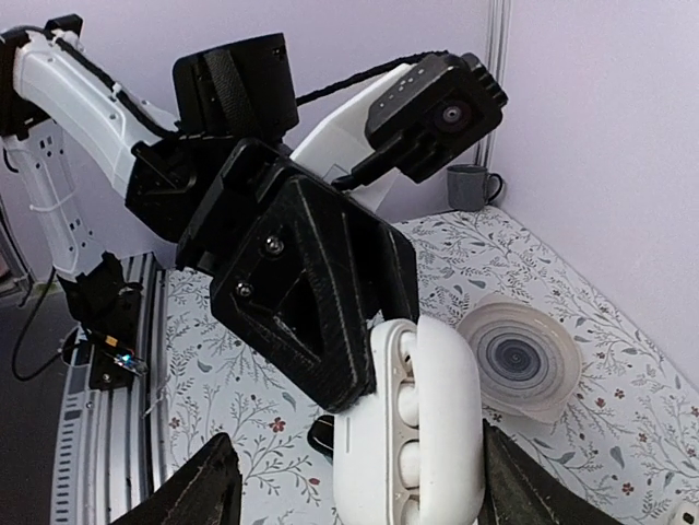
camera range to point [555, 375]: 43 cm
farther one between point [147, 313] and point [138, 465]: Point [147, 313]
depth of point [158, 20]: 44 cm
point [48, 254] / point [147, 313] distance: 29 cm
